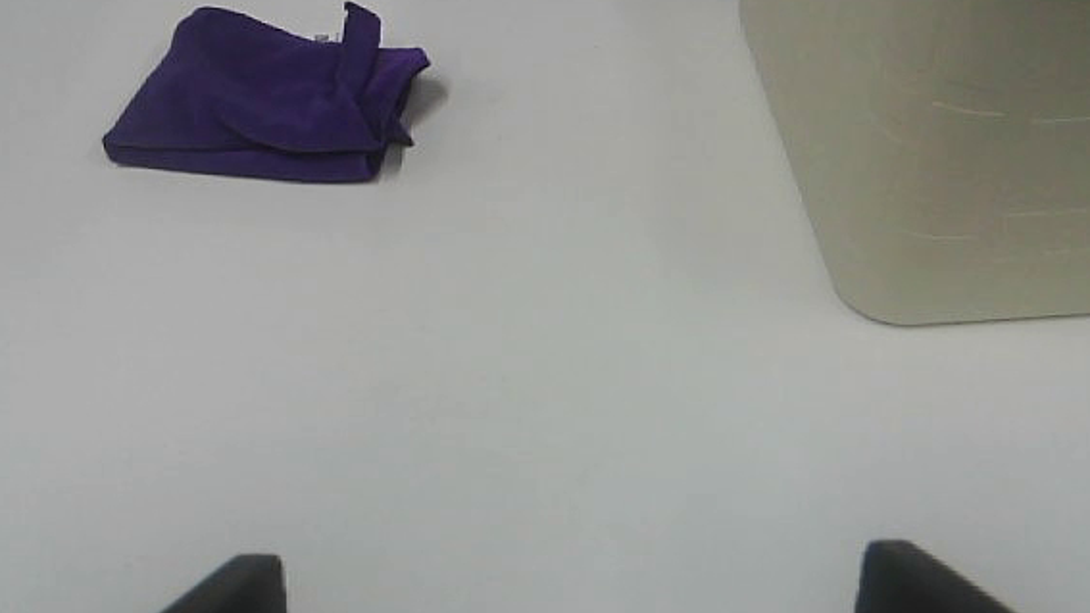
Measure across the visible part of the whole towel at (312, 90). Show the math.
Actual size ≈ 15.4 cm
Edge pixels: (147, 79), (406, 97)
Size in pixels = √((406 - 147)² + (97 - 79)²) = 260 px
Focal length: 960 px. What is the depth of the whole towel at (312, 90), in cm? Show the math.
Distance from the camera = focal length × actual size / size in pixels = 960 × 15.4 / 260 = 56.9 cm
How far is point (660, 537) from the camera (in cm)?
39.3
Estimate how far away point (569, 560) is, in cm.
38.5
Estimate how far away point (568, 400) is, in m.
0.44
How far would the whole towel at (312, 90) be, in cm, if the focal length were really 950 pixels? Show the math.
Distance from the camera = focal length × actual size / size in pixels = 950 × 15.4 / 260 = 56.3 cm
